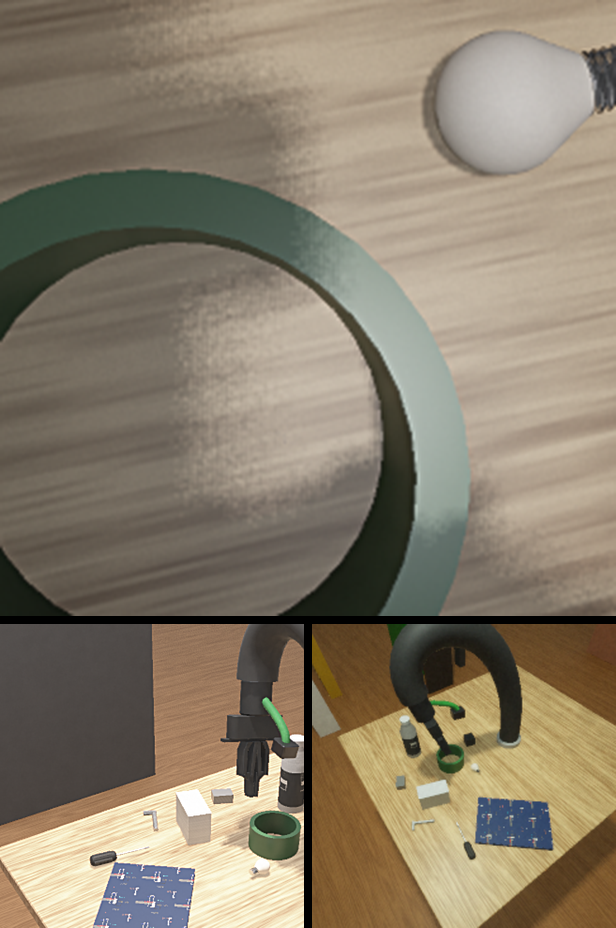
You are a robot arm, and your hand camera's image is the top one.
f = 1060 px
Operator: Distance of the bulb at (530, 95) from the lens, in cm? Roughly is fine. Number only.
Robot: 18
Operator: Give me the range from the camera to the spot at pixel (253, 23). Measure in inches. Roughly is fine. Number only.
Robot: 8
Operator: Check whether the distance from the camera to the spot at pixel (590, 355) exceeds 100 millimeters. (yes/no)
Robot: Yes
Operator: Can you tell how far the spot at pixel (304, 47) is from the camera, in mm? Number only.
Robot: 204
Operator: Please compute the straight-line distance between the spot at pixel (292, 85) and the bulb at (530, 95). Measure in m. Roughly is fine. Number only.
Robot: 0.05
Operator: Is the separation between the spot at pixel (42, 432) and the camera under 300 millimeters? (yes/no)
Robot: Yes
